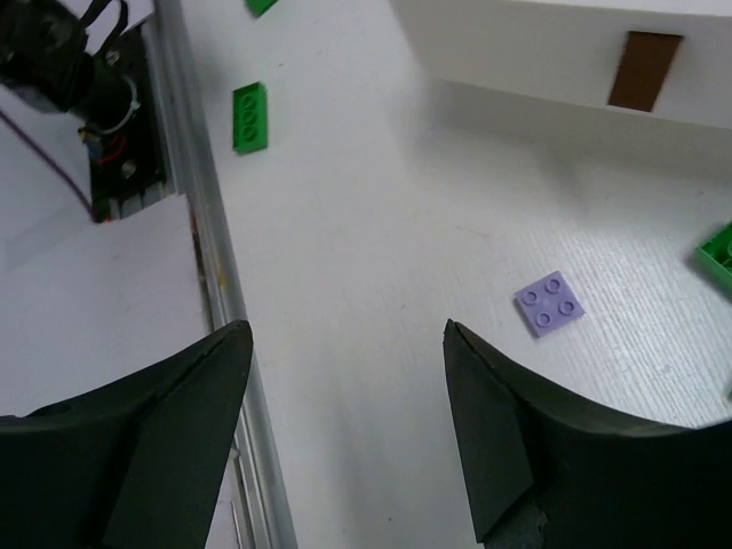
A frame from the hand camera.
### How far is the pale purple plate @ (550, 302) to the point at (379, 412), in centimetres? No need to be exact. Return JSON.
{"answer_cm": 14}

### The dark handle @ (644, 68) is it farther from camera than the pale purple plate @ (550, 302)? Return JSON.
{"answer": false}

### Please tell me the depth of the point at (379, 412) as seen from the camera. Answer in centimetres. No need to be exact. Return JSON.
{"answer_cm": 33}

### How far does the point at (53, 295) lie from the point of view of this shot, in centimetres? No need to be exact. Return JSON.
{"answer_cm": 48}

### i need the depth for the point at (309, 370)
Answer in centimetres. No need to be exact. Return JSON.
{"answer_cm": 36}

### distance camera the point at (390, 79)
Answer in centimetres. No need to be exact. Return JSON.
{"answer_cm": 38}

